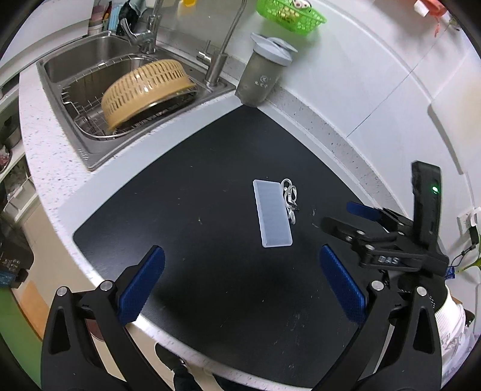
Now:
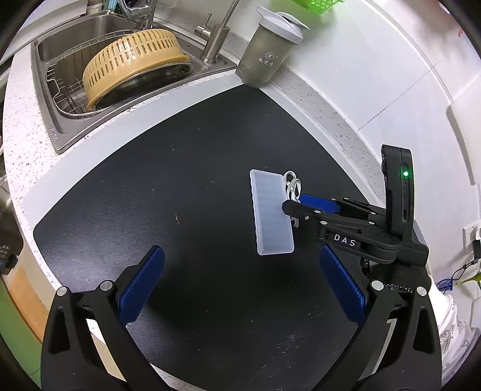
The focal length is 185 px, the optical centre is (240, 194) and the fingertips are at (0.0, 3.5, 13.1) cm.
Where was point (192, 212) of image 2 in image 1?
[209, 215]
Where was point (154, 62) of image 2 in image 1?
[168, 92]
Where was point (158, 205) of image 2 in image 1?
[180, 212]
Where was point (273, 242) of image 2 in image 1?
[274, 237]
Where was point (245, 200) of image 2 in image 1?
[250, 204]
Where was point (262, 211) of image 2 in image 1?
[264, 212]
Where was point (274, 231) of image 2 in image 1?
[275, 227]
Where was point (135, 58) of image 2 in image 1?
[152, 89]
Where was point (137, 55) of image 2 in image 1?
[153, 86]
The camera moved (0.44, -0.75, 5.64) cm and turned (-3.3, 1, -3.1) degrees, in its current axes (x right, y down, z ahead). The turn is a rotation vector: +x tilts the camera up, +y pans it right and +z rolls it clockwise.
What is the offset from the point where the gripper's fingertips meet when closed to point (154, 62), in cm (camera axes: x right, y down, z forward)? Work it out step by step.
In image 1: (168, 92)
Lens distortion: too large to triangulate
Estimated depth ≈ 18.2 cm
Right of the camera ≈ -11.7 cm
Down from the camera ≈ -17.9 cm
Offset = (right, down, depth) - fingertips = (-11.7, -17.9, 18.2) - (0.0, 3.5, 13.1) = (-11.7, -21.4, 5.1) cm
Between the fingers? no
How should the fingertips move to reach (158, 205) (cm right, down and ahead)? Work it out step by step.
In image 1: (180, 212)
Lens distortion: too large to triangulate
Estimated depth ≈ 17.6 cm
Right of the camera ≈ -8.4 cm
Down from the camera ≈ 1.1 cm
Offset = (right, down, depth) - fingertips = (-8.4, 1.1, 17.6) - (0.0, 3.5, 13.1) = (-8.4, -2.4, 4.5) cm
Between the fingers? no
